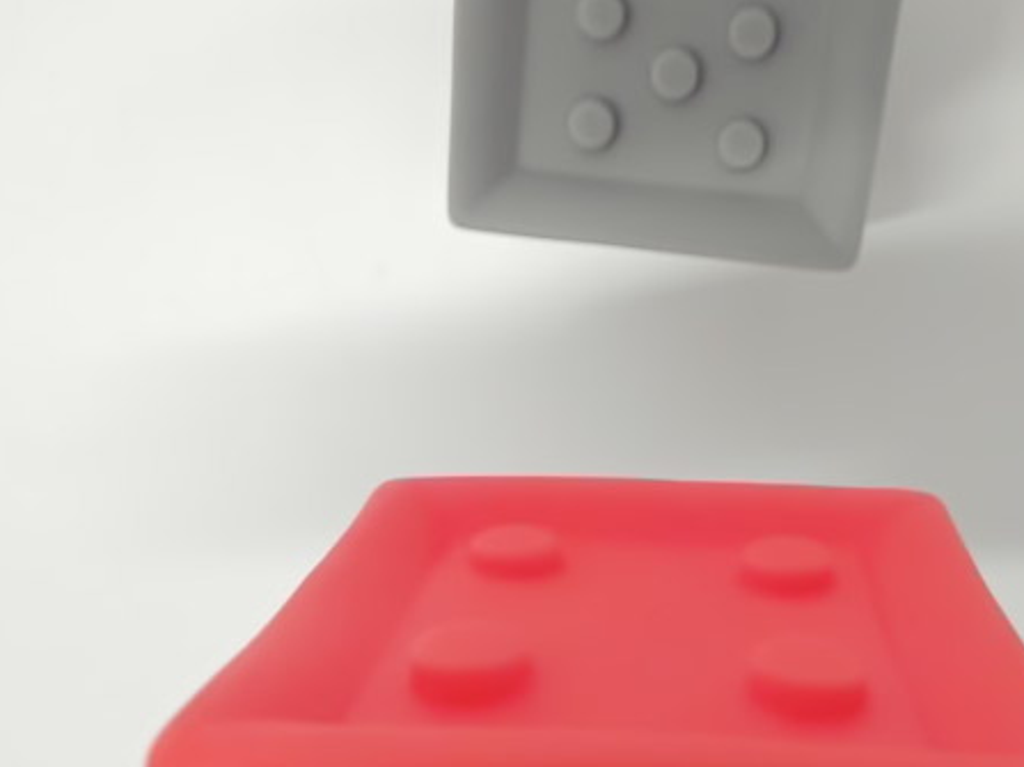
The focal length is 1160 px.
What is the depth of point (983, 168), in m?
0.203
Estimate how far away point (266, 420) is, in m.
0.217
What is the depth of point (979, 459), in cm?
21.9
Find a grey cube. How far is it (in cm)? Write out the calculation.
Location: (649, 104)
Edges: (455, 99), (881, 115)
Size in the image = √((881 - 455)² + (115 - 99)²) = 426 px
Physical size ≈ 5.4 cm
Depth = focal length · physical size / size in the image = 1160 · 5.4 / 426 = 14.7 cm
